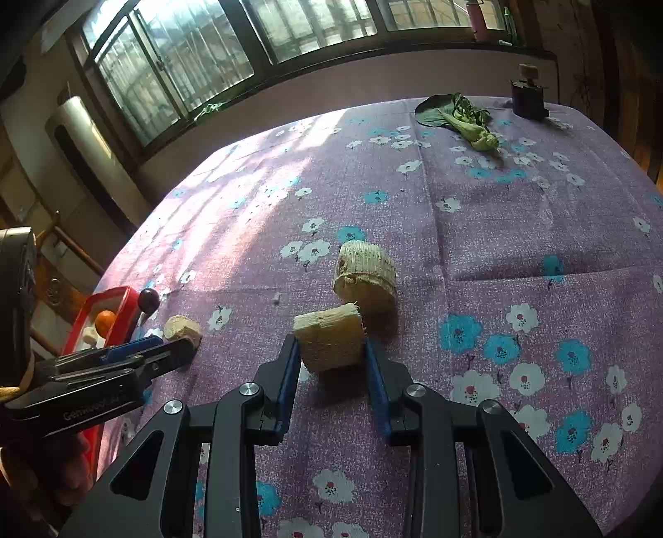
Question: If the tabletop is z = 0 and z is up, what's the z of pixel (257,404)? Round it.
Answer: roughly 6 cm

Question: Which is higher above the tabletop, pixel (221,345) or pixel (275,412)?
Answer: pixel (275,412)

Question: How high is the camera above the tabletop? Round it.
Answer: roughly 13 cm

